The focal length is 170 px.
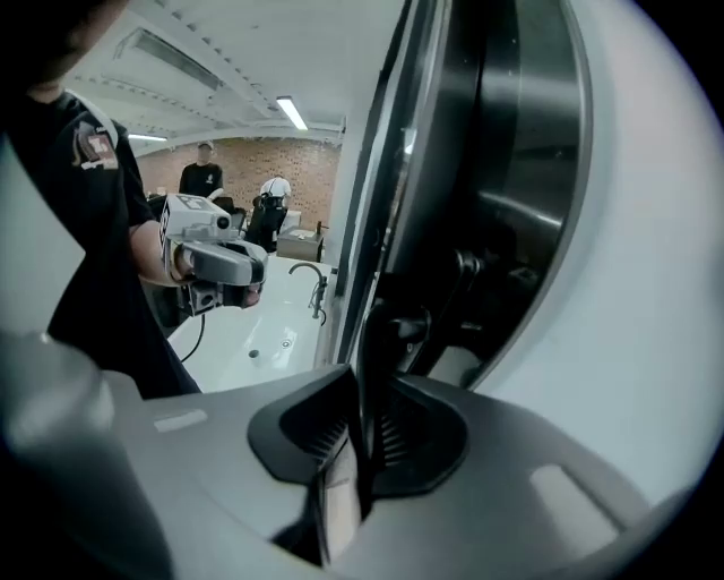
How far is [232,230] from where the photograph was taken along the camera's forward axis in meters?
0.216

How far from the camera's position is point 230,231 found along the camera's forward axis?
210mm

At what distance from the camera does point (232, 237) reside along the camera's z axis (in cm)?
21.6
